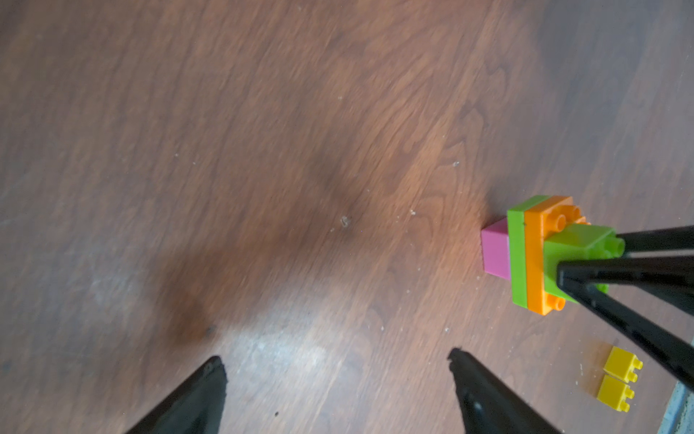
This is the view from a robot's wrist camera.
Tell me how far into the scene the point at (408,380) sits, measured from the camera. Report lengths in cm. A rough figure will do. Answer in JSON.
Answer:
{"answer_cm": 16}
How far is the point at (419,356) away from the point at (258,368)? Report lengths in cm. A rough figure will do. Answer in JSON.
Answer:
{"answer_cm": 11}
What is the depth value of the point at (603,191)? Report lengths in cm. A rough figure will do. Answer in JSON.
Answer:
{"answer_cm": 24}
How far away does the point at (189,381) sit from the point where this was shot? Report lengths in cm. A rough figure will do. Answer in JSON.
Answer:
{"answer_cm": 8}
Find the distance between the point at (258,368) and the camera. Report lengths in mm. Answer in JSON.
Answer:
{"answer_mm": 119}
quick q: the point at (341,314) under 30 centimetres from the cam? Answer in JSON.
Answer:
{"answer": true}
